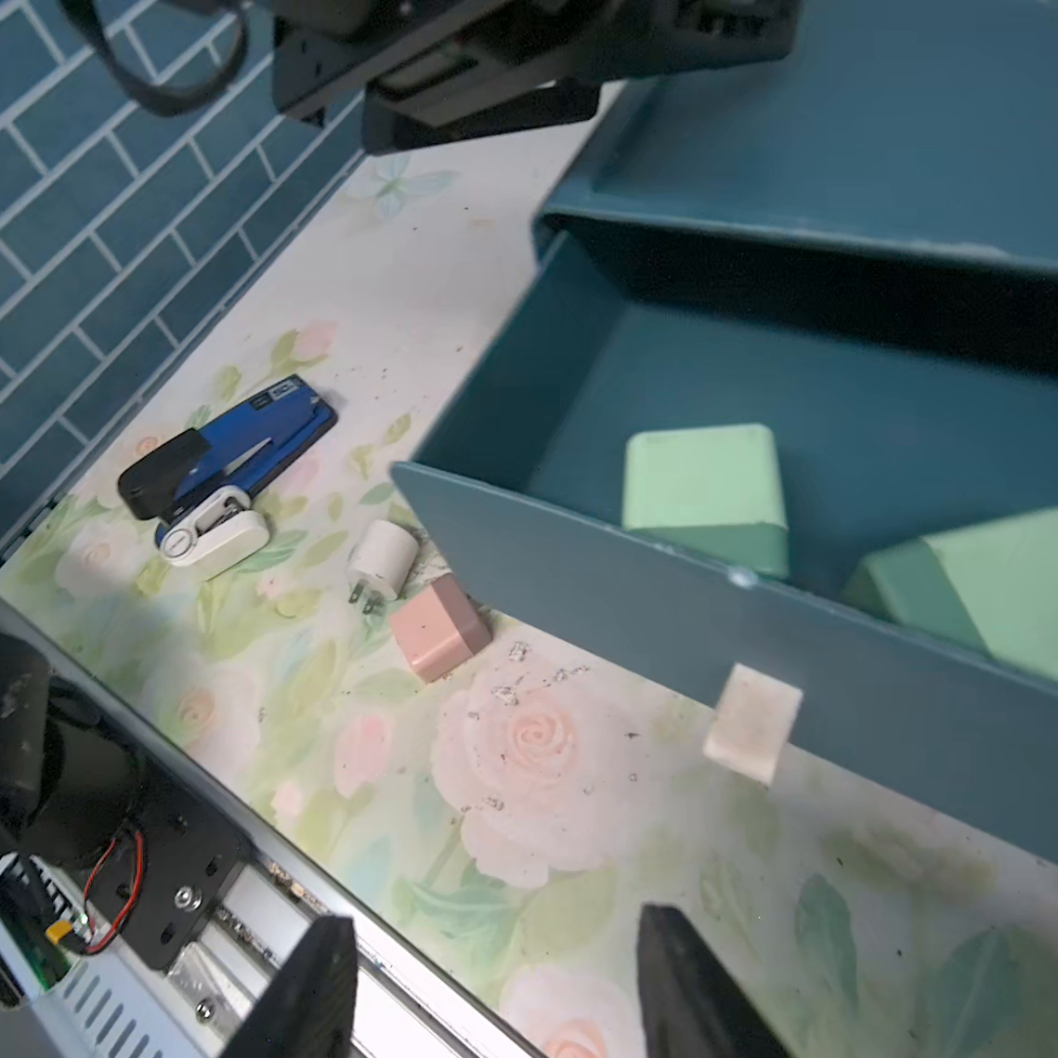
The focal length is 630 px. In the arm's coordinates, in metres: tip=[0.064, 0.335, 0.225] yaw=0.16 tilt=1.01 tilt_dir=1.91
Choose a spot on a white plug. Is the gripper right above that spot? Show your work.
White plug: at (384, 558)
Spot straight below the gripper: (612, 950)
Gap right in the image ≈ -0.113 m
Gap up in the image ≈ 0.189 m
Image right, in the arm's axes = (cos(yaw), sin(yaw)) = (cos(0.16), sin(0.16)) = (0.987, 0.159)
Image up, in the arm's axes = (-sin(yaw), cos(yaw)) = (-0.159, 0.987)
Move = gap right × image right + gap up × image up = -0.113 × (0.987, 0.159) + 0.189 × (-0.159, 0.987) = (-0.142, 0.169) m
New position = tip + move = (0.064, 0.335) + (-0.142, 0.169) = (-0.078, 0.504) m
Length of the move = √((-0.142)² + 0.169²) = 0.221 m
Lined up (within 0.02 m)? 0.221 ≥ 0.02, so no
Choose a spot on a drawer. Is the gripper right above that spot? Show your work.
Drawer: at (979, 802)
Spot straight below the gripper: (612, 950)
Gap right in the image ≈ 0.091 m
Gap up in the image ≈ 0.023 m
Image right, in the arm's axes = (cos(yaw), sin(yaw)) = (cos(0.16), sin(0.16)) = (0.987, 0.159)
Image up, in the arm's axes = (-sin(yaw), cos(yaw)) = (-0.159, 0.987)
Move = gap right × image right + gap up × image up = 0.091 × (0.987, 0.159) + 0.023 × (-0.159, 0.987) = (0.086, 0.037) m
New position = tip + move = (0.064, 0.335) + (0.086, 0.037) = (0.150, 0.372) m
Length of the move = √(0.086² + 0.037²) = 0.094 m
Lined up (within 0.02 m)? 0.094 ≥ 0.02, so no
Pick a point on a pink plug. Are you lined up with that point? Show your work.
Pink plug: at (437, 629)
Spot straight below the gripper: (612, 950)
Gap right in the image ≈ -0.079 m
Gap up in the image ≈ 0.144 m
Image right, in the arm's axes = (cos(yaw), sin(yaw)) = (cos(0.16), sin(0.16)) = (0.987, 0.159)
Image up, in the arm's axes = (-sin(yaw), cos(yaw)) = (-0.159, 0.987)
Move = gap right × image right + gap up × image up = -0.079 × (0.987, 0.159) + 0.144 × (-0.159, 0.987) = (-0.101, 0.130) m
New position = tip + move = (0.064, 0.335) + (-0.101, 0.130) = (-0.037, 0.465) m
Length of the move = √((-0.101)² + 0.130²) = 0.165 m
Lined up (within 0.02 m)? 0.165 ≥ 0.02, so no
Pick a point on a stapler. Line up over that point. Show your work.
Stapler: at (226, 452)
Spot straight below the gripper: (612, 950)
Gap right in the image ≈ -0.236 m
Gap up in the image ≈ 0.283 m
Image right, in the arm's axes = (cos(yaw), sin(yaw)) = (cos(0.16), sin(0.16)) = (0.987, 0.159)
Image up, in the arm's axes = (-sin(yaw), cos(yaw)) = (-0.159, 0.987)
Move = gap right × image right + gap up × image up = -0.236 × (0.987, 0.159) + 0.283 × (-0.159, 0.987) = (-0.278, 0.242) m
New position = tip + move = (0.064, 0.335) + (-0.278, 0.242) = (-0.214, 0.577) m
Length of the move = √((-0.278)² + 0.242²) = 0.369 m
Lined up already (within 0.02 m)? 0.369 ≥ 0.02, so no
